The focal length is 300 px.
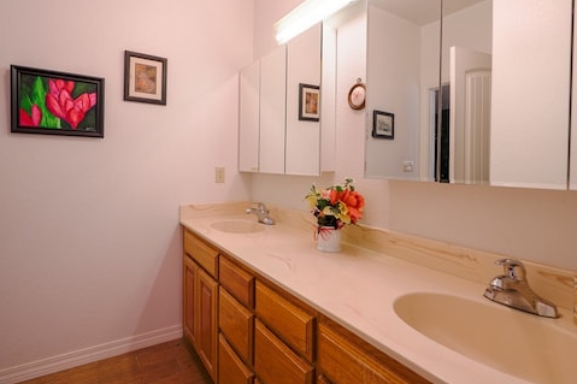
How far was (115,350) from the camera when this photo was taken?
1.83 m

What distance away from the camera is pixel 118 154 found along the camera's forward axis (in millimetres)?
1730

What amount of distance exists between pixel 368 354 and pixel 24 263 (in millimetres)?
1800

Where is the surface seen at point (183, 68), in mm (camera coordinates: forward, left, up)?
(1885, 711, 841)

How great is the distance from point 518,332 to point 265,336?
0.73 meters

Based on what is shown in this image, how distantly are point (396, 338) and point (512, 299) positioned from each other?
404mm

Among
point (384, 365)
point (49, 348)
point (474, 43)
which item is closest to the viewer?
point (384, 365)

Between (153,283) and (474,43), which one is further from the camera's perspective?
(153,283)

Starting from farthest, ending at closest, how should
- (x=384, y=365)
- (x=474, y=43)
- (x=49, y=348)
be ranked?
1. (x=49, y=348)
2. (x=474, y=43)
3. (x=384, y=365)

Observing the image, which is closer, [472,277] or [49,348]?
[472,277]

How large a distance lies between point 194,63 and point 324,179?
1207 millimetres

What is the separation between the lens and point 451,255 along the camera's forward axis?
1084 mm

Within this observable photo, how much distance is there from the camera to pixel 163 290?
197 cm

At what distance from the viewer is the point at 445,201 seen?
1.12 metres

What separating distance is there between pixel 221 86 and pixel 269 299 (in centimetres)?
156

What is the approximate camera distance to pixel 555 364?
76 centimetres

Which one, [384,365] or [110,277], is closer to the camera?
[384,365]

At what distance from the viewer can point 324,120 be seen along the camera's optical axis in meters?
1.55

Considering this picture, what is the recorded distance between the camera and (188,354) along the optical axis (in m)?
1.90

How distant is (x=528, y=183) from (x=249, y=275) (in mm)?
938

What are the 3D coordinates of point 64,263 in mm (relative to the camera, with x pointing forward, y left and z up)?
(1651, 1280, -397)

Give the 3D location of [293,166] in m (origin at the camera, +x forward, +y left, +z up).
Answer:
(1.70, -0.02, 0.16)

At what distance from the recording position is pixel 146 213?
185cm
